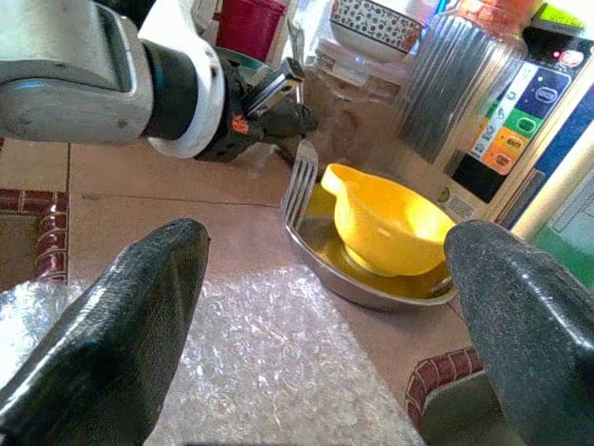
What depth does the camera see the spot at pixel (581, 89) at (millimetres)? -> 317 mm.
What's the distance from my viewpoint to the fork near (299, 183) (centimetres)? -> 30.9 cm.
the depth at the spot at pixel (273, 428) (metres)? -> 0.163 m.
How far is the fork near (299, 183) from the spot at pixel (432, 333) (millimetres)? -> 156 mm.
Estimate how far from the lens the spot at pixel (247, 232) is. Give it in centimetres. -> 30.9 cm.
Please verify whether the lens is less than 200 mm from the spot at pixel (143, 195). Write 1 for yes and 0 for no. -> 0
